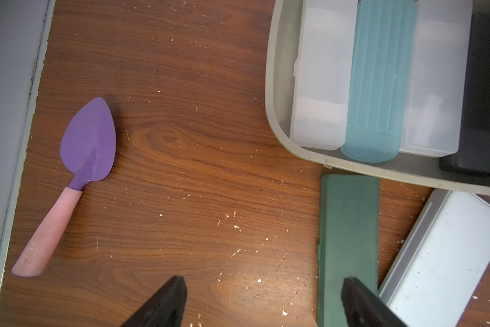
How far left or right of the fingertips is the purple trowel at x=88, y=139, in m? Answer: About 0.234 metres to the left, I think.
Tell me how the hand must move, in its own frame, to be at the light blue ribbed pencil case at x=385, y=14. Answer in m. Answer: You'd move 0.162 metres to the right, 0.151 metres up and 0.244 metres forward.
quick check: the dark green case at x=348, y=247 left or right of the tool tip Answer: The dark green case at x=348, y=247? right.
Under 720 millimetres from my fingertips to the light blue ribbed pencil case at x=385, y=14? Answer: yep
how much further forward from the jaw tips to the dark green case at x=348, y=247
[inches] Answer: 4.2 inches from the fingertips.
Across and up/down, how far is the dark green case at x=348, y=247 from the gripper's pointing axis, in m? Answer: In the gripper's frame, pointing the fingers straight at the dark green case at x=348, y=247 calls for a shift of 0.108 metres to the right and 0.099 metres down.
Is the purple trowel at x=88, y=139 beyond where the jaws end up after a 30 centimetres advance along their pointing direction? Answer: nope
